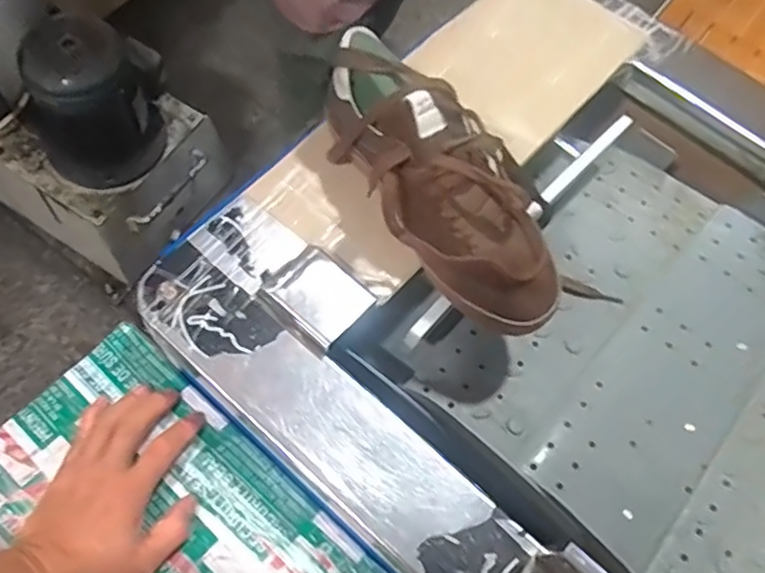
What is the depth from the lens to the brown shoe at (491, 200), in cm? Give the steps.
Opposite edges: (337, 53), (551, 316)
Real size across the view ≈ 26.7 cm
Apparent size = √((551 − 337)² + (316 − 53)²) = 339 px
Focal length ≈ 630 px
Depth = focal length × real size / apparent size = 630 × 26.7 / 339 = 49.6 cm
